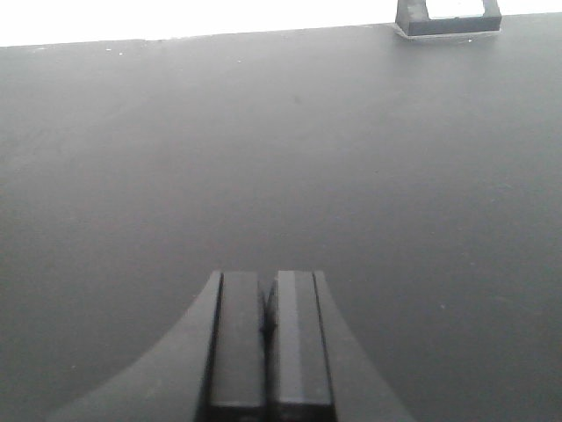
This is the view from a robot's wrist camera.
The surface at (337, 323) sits 92 mm from the camera.
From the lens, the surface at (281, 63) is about 678 mm away.
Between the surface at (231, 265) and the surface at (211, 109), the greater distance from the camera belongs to the surface at (211, 109).
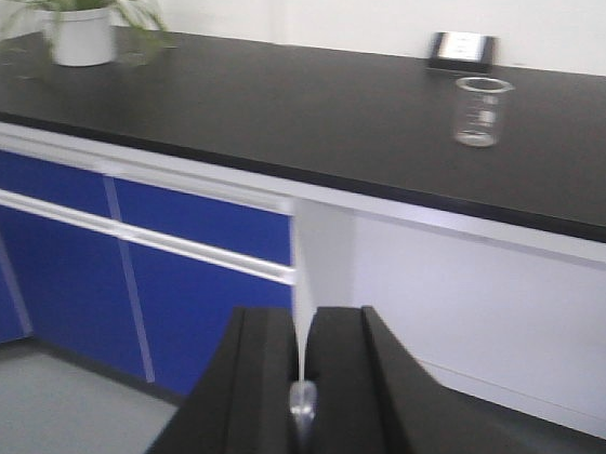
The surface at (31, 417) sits 1302 mm from the camera.
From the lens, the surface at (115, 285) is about 1160 mm away.
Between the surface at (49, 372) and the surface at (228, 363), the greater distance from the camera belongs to the surface at (49, 372).
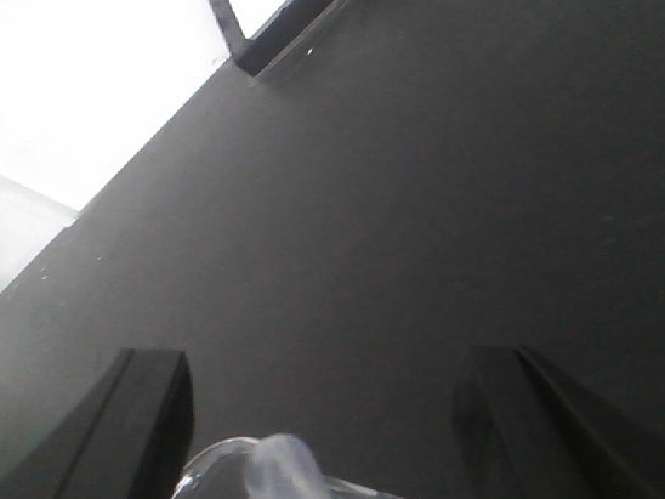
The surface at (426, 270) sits 276 mm from the camera.
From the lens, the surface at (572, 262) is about 219 mm away.
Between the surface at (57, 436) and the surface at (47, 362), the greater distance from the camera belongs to the surface at (47, 362).
